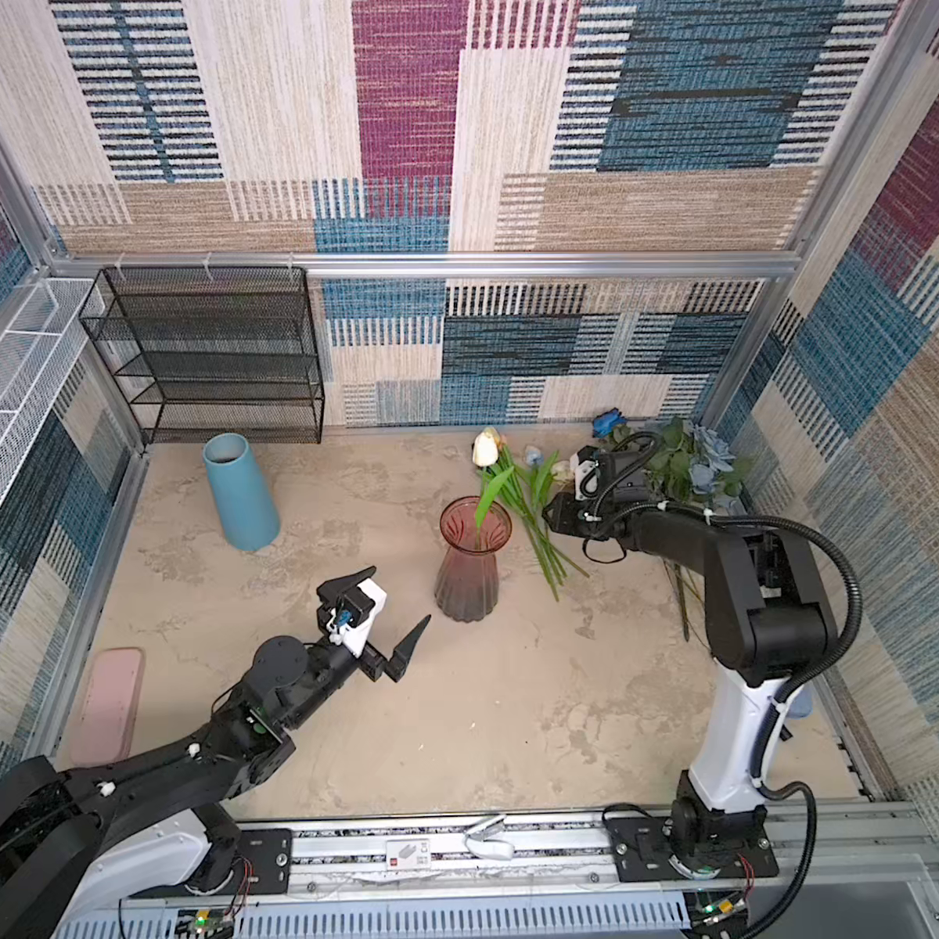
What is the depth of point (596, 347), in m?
1.15
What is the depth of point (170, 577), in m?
1.01
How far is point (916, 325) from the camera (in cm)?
76.5
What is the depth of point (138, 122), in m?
0.81
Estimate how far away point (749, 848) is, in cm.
69.7
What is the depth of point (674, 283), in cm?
104.7
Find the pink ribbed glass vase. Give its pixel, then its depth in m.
(465, 591), 1.017 m
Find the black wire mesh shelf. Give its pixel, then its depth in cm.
(196, 355), 112.9 cm
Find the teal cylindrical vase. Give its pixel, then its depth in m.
(246, 510), 0.974 m
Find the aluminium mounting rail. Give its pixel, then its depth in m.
(866, 855), 0.758 m
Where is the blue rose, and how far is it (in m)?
(602, 426), 1.190 m
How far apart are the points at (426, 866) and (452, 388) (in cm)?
83.0
